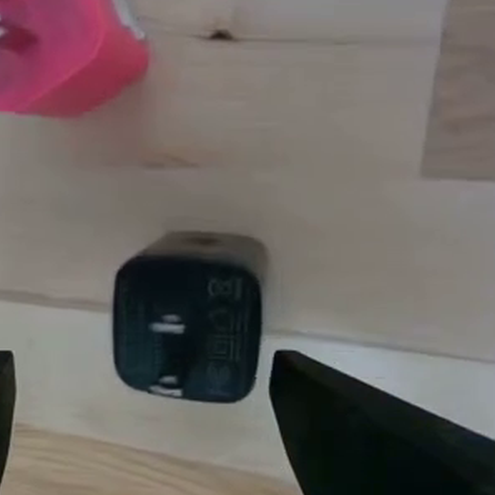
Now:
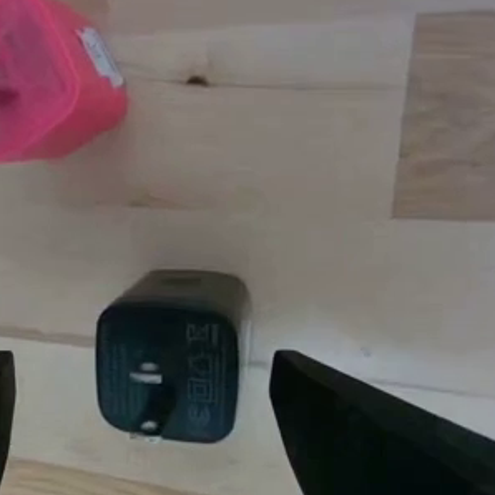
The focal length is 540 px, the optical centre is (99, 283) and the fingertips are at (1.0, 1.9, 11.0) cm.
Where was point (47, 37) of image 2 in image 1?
out of view
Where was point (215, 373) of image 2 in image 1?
[237, 329]
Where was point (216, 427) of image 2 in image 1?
[236, 386]
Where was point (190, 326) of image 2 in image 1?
[212, 281]
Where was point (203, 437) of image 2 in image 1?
[222, 396]
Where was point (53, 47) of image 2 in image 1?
out of view
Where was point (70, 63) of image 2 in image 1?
[93, 6]
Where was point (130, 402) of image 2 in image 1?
[148, 357]
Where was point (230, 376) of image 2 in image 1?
[252, 332]
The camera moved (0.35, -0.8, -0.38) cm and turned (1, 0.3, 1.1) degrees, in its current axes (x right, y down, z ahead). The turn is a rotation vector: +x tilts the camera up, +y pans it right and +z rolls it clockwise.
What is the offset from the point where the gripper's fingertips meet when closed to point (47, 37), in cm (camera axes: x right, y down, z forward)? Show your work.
Same point in image 1: out of view, so can't triangulate
Estimated depth ≈ 11.3 cm
Right of the camera = (x - centre x) · depth / focal length = (47 - 99) · 11.3 / 540 = -1.1 cm
Down from the camera = (y - centre y) · depth / focal length = (37 - 283) · 11.3 / 540 = -5.1 cm
Offset = (right, down, depth) - fingertips = (-1.1, -5.1, 11.3) - (1.0, 1.9, 11.0) = (-2.1, -7.0, 0.3) cm
Would the fingertips close on that exact spot? no
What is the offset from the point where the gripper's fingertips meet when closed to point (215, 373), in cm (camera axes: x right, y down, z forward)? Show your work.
Same point in image 1: (237, 329)
Lens distortion: small
With the camera's turn undone = (237, 329) rotated by (-1, -0.3, -1.1) degrees = (235, 336)
Shift in y = 336 - 373 = -37 px
Pixels from centre = 336 - 283 = 53 px
Depth = (focal length · move down - pixels from centre · move ahead) / shift = (540 · (-0.8) - 53 · (-0.38)) / (-37) = (-432 - (-20.14)) / (-37) = -411.86 / (-37) = 11.1 cm
Right of the camera = (x - centre x) · depth / focal length = (215 - 99) · 11.1 / 540 = 2.4 cm
Down from the camera = (y - centre y) · depth / focal length = (373 - 283) · 11.1 / 540 = 1.9 cm
Offset = (right, down, depth) - fingertips = (2.4, 1.9, 11.1) - (1.0, 1.9, 11.0) = (1.4, 0.0, 0.1) cm
Would the fingertips close on that exact spot? yes
